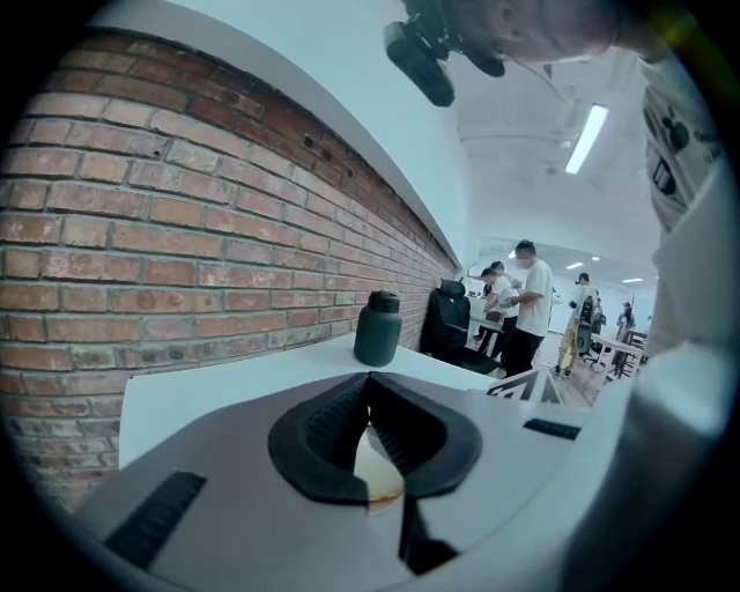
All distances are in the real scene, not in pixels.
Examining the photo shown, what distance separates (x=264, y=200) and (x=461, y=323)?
1.842 m

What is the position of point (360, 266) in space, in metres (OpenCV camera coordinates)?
(-0.036, -0.108, 0.710)

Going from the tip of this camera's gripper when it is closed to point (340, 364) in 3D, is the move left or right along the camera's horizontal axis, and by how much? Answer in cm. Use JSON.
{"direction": "left", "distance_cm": 9.0}

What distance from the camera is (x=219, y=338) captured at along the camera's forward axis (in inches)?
12.73

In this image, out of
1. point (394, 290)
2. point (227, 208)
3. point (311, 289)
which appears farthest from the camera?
point (394, 290)

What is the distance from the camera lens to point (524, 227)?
2.462 m

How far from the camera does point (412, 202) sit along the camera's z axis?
2.726ft

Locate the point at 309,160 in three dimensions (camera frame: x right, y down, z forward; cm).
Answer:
(-17.1, -38.1, 41.5)

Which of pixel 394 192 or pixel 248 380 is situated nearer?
pixel 248 380

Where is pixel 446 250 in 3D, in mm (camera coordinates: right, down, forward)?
(810, -443, 1698)

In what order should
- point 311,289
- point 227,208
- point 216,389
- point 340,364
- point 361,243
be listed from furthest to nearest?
point 361,243 > point 311,289 > point 340,364 > point 227,208 > point 216,389

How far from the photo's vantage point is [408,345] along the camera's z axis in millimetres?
1448

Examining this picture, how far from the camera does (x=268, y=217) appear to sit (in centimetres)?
37.5

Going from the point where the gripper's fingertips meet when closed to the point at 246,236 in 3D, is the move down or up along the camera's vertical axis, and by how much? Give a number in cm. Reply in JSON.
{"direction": "up", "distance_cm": 18.3}

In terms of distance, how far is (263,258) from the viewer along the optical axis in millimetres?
385

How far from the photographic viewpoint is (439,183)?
3.200 feet

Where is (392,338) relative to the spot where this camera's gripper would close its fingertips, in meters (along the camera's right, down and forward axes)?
(0.062, 0.082, 0.395)

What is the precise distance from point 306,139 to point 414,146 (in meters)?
0.485

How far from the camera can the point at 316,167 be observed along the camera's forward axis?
0.439 m

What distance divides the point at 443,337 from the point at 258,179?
162.6cm

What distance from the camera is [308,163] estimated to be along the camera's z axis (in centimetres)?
41.6

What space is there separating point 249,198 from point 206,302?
0.249 meters

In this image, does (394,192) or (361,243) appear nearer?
(361,243)

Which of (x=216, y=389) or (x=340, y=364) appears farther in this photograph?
(x=340, y=364)

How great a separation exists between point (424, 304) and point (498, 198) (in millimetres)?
2854

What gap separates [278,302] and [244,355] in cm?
16.7

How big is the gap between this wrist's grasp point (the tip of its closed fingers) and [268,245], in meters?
0.418
